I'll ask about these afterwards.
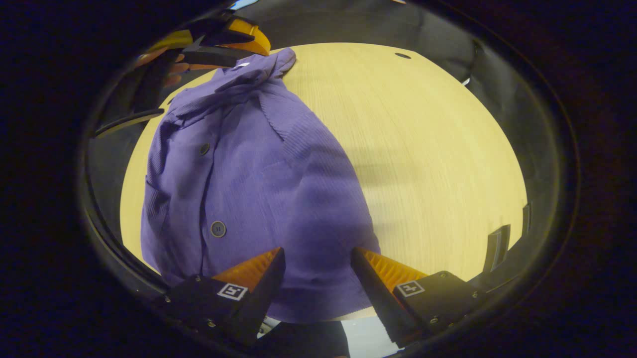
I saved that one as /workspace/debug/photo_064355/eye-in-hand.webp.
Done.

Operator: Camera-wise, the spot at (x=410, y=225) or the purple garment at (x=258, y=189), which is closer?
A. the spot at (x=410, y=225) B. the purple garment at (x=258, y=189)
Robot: A. the spot at (x=410, y=225)
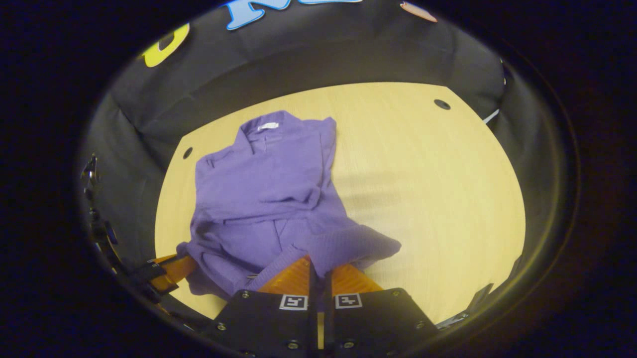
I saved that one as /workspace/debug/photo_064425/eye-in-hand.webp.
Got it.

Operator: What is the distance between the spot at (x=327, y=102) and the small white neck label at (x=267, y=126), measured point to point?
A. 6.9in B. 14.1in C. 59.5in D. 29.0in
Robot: A. 6.9in
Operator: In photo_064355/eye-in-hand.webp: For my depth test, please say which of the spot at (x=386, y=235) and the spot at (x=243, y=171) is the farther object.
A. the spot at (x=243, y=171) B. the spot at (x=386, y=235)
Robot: A. the spot at (x=243, y=171)
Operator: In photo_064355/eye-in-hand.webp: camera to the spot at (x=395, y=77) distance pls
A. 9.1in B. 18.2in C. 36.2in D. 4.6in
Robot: A. 9.1in
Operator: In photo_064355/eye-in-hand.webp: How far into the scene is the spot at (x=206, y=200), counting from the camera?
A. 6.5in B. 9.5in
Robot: A. 6.5in
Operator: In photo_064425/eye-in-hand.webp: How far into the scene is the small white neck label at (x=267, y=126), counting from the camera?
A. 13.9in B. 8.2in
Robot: A. 13.9in
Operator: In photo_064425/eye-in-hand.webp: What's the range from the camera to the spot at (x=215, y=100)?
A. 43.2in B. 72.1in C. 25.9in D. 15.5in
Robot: D. 15.5in
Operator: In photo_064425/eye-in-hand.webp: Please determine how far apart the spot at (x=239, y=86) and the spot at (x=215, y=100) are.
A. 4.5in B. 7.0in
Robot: A. 4.5in
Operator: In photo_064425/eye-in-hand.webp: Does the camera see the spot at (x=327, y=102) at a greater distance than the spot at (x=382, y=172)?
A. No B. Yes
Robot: B. Yes
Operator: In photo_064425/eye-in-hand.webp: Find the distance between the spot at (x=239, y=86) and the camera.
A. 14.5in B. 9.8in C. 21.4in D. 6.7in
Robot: A. 14.5in
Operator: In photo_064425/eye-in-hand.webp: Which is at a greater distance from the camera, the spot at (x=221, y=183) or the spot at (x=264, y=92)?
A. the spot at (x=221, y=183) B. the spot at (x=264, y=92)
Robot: B. the spot at (x=264, y=92)
